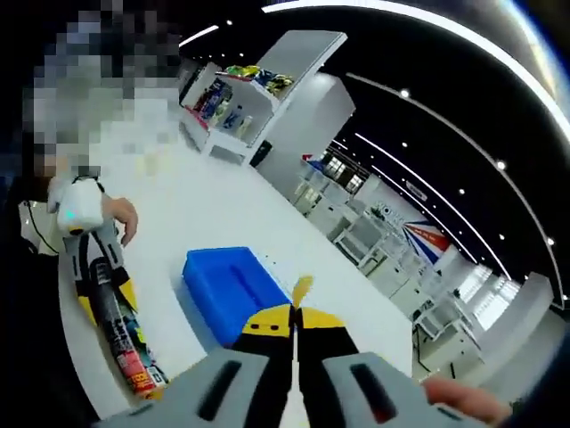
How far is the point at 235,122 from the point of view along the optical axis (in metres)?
1.257

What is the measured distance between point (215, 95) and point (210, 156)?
478 millimetres

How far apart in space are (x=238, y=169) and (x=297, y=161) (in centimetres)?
205.4

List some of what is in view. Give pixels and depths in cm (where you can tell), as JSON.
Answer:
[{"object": "white table", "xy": [206, 206], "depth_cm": 61.2}, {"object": "chip", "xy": [301, 287], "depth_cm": 12.2}, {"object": "dark ceiling", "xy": [463, 80]}, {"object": "blue box", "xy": [229, 287], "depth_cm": 39.6}]

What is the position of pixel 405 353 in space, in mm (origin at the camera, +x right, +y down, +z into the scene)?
(470, 585, 525)

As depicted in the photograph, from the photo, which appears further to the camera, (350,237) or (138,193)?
(350,237)

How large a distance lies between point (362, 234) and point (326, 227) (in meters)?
0.510

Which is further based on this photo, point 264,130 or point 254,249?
point 264,130

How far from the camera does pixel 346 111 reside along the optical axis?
324.8 cm

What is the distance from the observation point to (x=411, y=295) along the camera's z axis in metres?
1.859

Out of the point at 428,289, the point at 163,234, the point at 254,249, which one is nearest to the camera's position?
the point at 163,234

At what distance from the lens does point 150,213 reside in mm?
398

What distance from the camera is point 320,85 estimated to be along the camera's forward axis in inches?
99.83

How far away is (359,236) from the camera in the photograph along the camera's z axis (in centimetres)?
230.7

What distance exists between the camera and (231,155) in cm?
137.1

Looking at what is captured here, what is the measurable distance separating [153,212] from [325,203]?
2310 millimetres

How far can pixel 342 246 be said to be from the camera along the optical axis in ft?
7.898

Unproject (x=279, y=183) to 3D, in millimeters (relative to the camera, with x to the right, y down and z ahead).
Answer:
(-252, -530, 3115)
